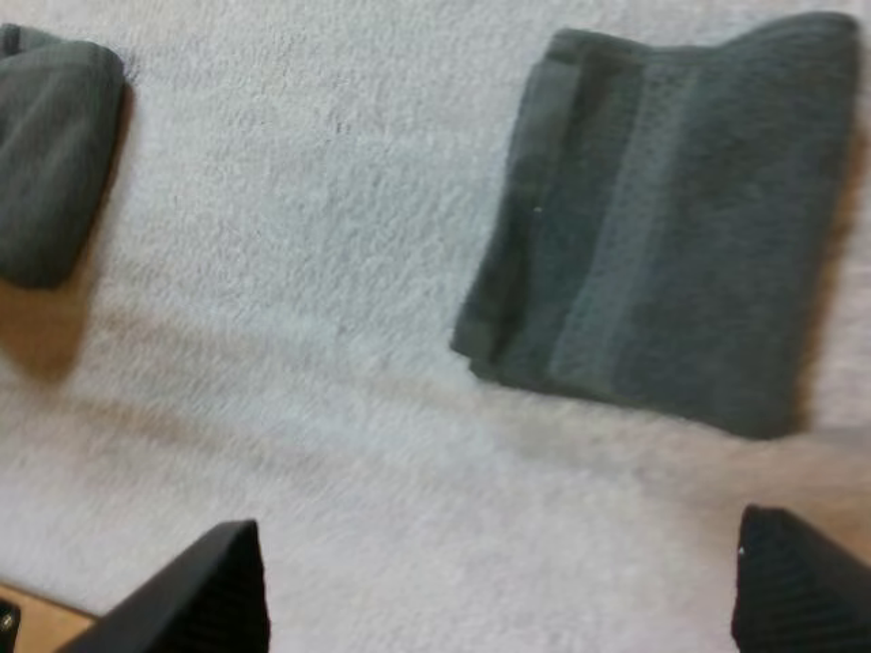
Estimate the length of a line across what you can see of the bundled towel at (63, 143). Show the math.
Actual span ≈ 13.6 cm
Edge pixels: (63, 40), (63, 280)
Apparent span = 280 - 40 = 240 px
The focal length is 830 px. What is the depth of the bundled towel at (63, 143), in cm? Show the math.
Distance = focal length · actual span / apparent span = 830 · 13.6 / 240 = 47.0 cm
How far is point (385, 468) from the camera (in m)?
0.367
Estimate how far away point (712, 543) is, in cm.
30.6
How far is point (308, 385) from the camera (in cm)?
39.2
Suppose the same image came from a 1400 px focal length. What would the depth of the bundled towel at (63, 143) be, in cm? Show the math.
Distance = focal length · actual span / apparent span = 1400 · 13.6 / 240 = 79.3 cm
